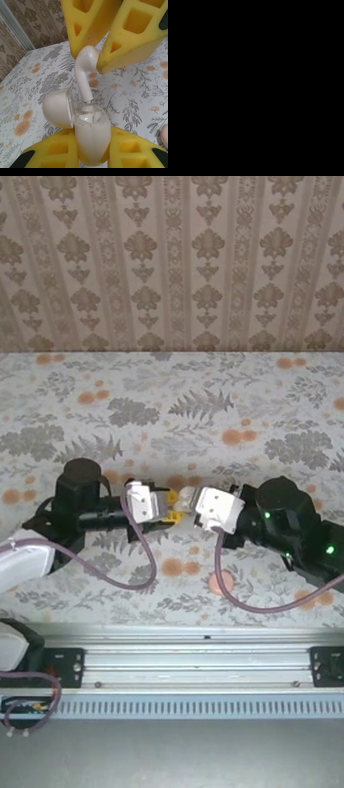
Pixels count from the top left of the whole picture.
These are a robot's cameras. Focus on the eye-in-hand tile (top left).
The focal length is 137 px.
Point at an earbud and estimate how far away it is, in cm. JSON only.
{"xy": [82, 71], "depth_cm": 7.6}
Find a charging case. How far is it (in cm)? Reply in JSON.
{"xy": [93, 150], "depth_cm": 6.8}
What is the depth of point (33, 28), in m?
0.730
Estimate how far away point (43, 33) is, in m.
0.744
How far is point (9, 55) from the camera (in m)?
0.685
